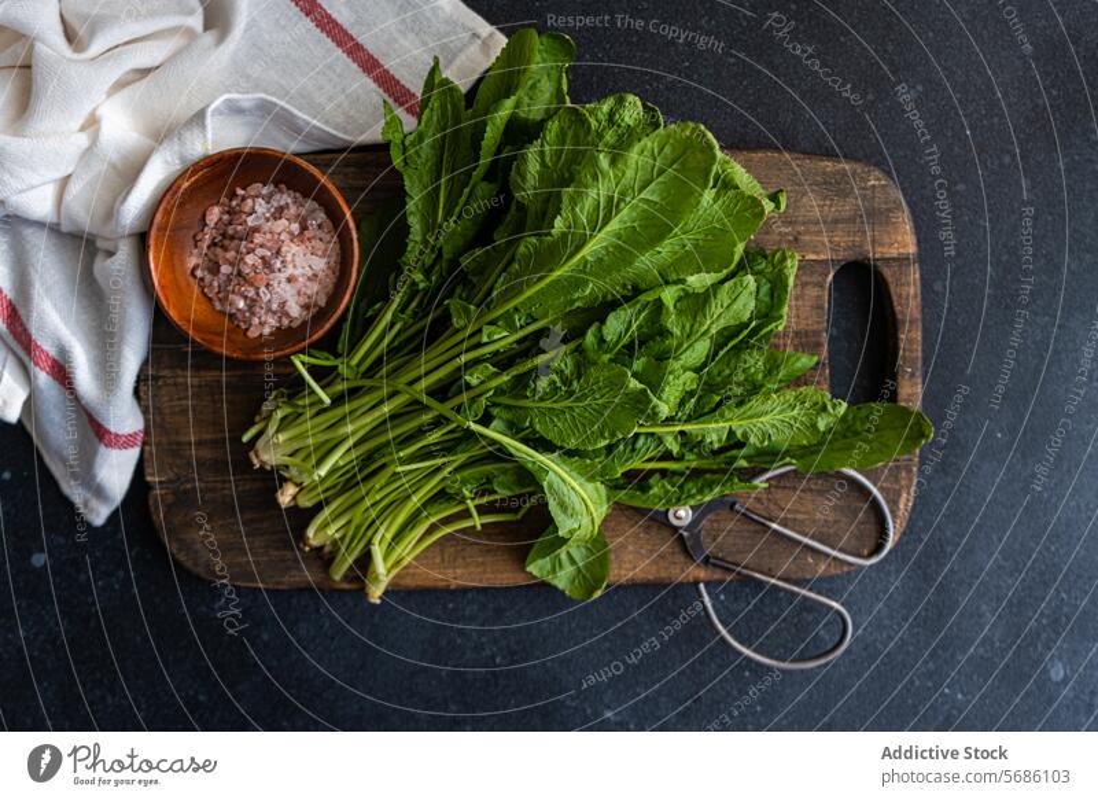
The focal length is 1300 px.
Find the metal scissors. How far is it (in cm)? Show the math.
Location: (704, 558)
Edges: (649, 516), (877, 560)
Size in pixels = sqrt((877 - 649)^2 + (560 - 516)^2) = 232 px
Real size: about 11.9 cm
Depth = focal length * real size / size in pixels = 1300 * 11.9 / 232 = 66.7 cm
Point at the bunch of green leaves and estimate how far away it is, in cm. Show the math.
Location: (559, 338)
Edges: (262, 464), (784, 250)
Size in pixels = sqrt((784 - 262)^2 + (464 - 250)^2) = 564 px
Real size: about 26.7 cm
Depth = focal length * real size / size in pixels = 1300 * 26.7 / 564 = 61.5 cm
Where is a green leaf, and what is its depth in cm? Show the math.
Location: (611, 224)
Edges: (520, 309), (707, 133)
Size in pixels = sqrt((707 - 520)^2 + (309 - 133)^2) = 257 px
Real size: about 11.3 cm
Depth = focal length * real size / size in pixels = 1300 * 11.3 / 257 = 57.2 cm
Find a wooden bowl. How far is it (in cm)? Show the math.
Location: (191, 221)
Edges: (238, 356), (243, 147)
Size in pixels = sqrt((243 - 238)^2 + (356 - 147)^2) = 209 px
Real size: about 10.1 cm
Depth = focal length * real size / size in pixels = 1300 * 10.1 / 209 = 62.8 cm
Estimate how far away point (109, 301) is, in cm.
64.9
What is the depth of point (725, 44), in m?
0.701
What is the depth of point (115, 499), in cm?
67.3
